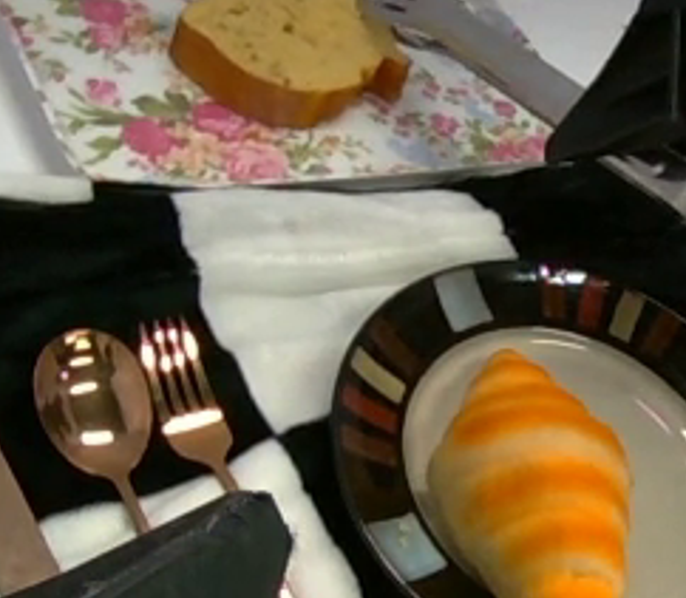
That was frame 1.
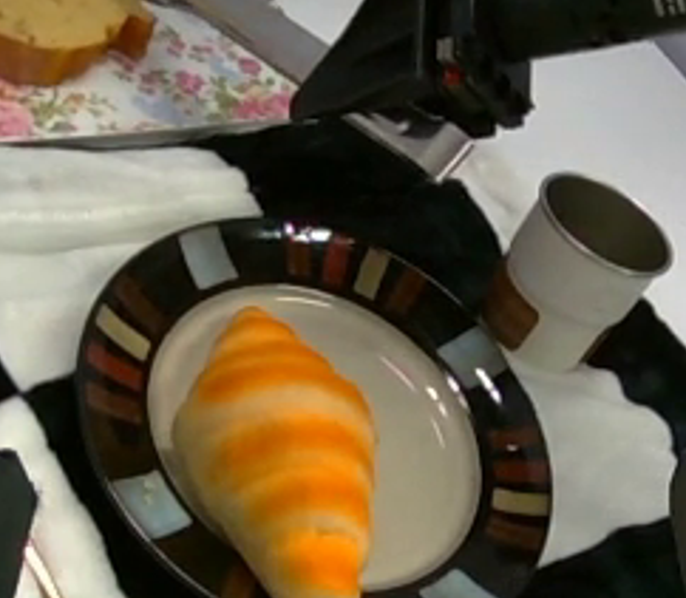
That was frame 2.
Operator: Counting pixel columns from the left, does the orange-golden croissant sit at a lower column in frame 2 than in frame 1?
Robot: yes
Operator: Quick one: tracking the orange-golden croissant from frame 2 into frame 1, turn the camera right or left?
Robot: right
